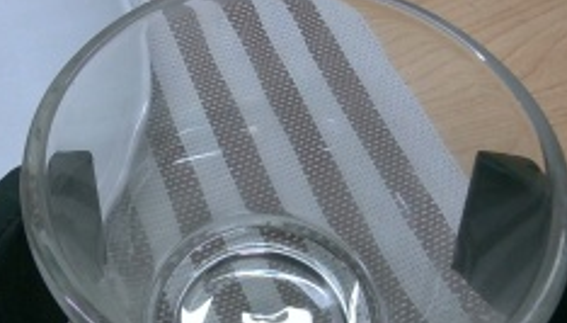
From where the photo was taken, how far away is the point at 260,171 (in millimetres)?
134

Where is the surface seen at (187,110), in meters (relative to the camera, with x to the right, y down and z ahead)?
(-0.021, -0.011, 0.113)

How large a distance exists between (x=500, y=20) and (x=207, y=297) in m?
0.159

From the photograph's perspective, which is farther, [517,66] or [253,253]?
[517,66]

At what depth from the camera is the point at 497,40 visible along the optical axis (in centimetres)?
21.1

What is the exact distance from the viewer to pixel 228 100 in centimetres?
11.5

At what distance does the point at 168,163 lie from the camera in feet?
0.399

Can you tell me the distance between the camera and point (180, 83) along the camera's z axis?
10.6 cm

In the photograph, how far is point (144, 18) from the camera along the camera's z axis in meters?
0.095

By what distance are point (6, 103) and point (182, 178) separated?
0.289ft

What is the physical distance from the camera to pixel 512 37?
21.2 cm

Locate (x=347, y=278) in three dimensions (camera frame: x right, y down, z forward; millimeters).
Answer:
(17, 32, 142)

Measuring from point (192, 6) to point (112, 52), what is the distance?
1.7 centimetres

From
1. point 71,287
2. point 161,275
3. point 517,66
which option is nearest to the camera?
point 71,287

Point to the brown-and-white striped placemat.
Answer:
(413, 103)

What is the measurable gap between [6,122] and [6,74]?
2.1 cm

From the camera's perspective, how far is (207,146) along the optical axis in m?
0.124

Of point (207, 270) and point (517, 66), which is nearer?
point (207, 270)
